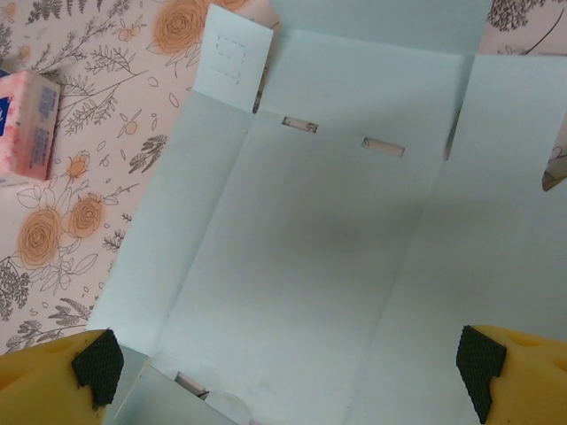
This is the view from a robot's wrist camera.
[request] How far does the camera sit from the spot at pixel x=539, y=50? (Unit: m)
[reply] 0.153 meters from the camera.
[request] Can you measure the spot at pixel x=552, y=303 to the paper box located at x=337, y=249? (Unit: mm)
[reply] The distance is about 87 millimeters.
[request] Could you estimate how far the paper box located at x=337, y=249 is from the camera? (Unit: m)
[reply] I'd estimate 0.165 meters.
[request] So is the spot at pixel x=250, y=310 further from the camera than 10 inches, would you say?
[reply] No.
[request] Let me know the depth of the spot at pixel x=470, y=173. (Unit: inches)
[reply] It's roughly 6.0 inches from the lens.
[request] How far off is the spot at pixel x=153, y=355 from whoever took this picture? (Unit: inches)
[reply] The camera is 7.3 inches from the spot at pixel x=153, y=355.
